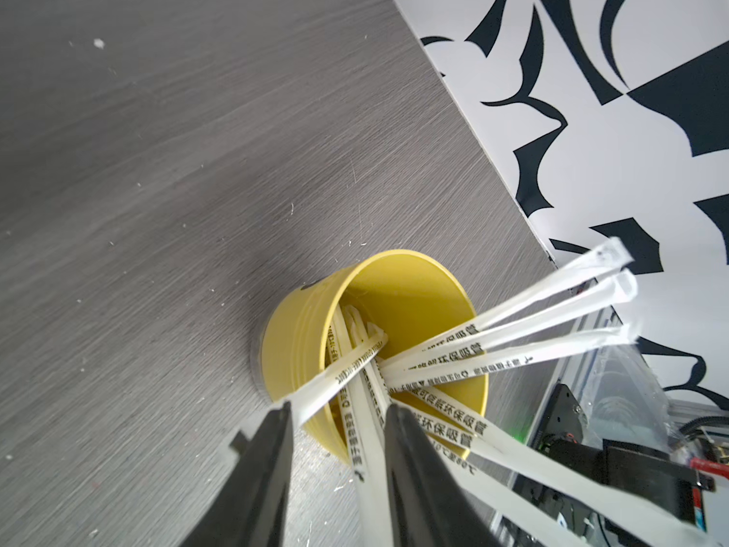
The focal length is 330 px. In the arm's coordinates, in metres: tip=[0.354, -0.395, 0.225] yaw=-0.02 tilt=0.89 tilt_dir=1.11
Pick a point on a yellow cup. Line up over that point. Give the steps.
Yellow cup: pixel (429, 299)
Going straight down, the gripper lands at: (218, 381)
Error right in the picture ≈ 0.115 m
Error up in the picture ≈ 0.054 m
Picture right, in the arm's axes = (cos(yaw), sin(yaw)) = (cos(-0.02), sin(-0.02)) = (1.000, -0.020)
Picture up, in the arm's axes = (-sin(yaw), cos(yaw)) = (0.020, 1.000)
Move = error right × picture right + error up × picture up = 0.115 × (1.000, -0.020) + 0.054 × (0.020, 1.000) = (0.116, 0.052) m
Goal = tip + move = (0.354, -0.395) + (0.116, 0.052) = (0.470, -0.343) m
Distance to move = √(0.116² + 0.052²) = 0.127 m
Lined up before the move (within 0.02 m)? 0.127 ≥ 0.02, so no
